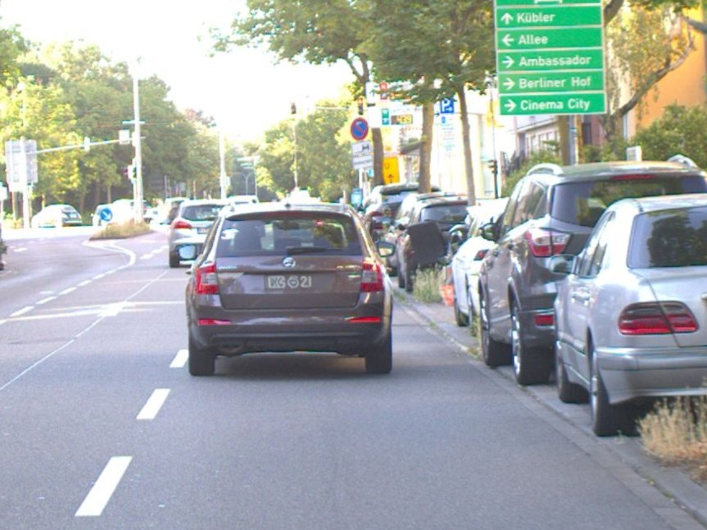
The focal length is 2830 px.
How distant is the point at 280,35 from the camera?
71274 mm

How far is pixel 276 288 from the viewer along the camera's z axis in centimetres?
2258

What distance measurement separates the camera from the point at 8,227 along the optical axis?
6528 centimetres

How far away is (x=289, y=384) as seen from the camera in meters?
22.6

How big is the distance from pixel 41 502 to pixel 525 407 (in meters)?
6.50

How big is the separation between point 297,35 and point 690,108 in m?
11.5

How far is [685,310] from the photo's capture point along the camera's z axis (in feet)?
52.6

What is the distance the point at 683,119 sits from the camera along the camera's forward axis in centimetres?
6803

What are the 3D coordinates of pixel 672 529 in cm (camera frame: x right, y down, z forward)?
(142, 117, 1267)

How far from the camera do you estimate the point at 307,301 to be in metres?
22.7

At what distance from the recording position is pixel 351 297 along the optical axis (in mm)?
22658

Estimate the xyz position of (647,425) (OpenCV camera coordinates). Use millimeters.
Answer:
(1737, 944, 16844)

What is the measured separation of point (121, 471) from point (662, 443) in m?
3.01

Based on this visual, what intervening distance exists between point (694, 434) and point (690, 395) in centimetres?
81

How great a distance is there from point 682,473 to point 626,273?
2805 mm

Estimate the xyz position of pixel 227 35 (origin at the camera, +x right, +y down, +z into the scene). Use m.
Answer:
(-3.18, -5.77, 71.13)

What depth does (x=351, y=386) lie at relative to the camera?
72.3ft

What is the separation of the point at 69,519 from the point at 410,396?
25.9 feet
